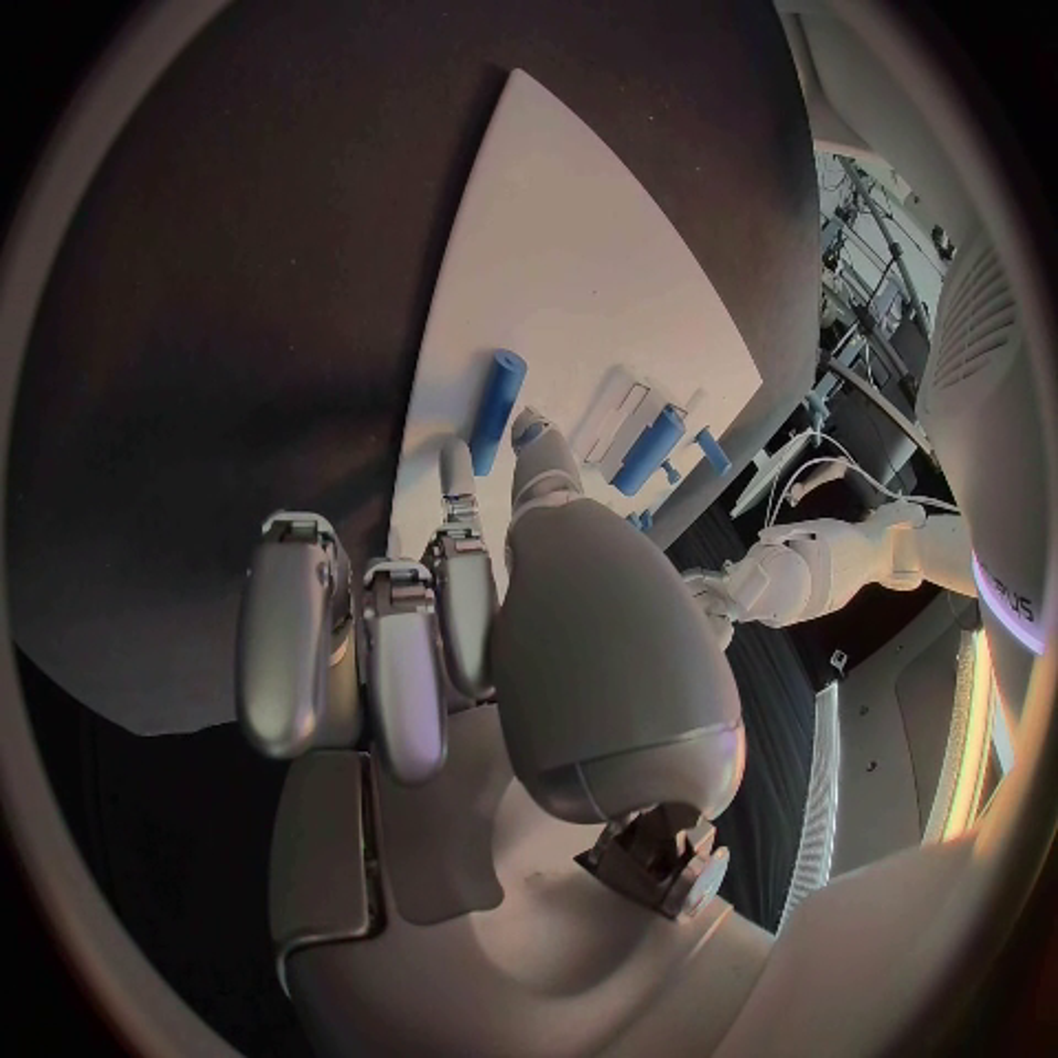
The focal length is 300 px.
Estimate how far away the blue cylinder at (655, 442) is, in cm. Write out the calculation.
Actual span ~ 6.1 cm
Edges: (619, 491), (678, 413)
Apparent span = sqrt((678 - 619)**2 + (491 - 413)**2) = 98 px
Depth = focal length * actual span / apparent span = 300 * 6.1 / 98 = 18.7 cm
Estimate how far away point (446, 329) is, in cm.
9.6
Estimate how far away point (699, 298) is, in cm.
14.1
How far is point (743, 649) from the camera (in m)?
1.53
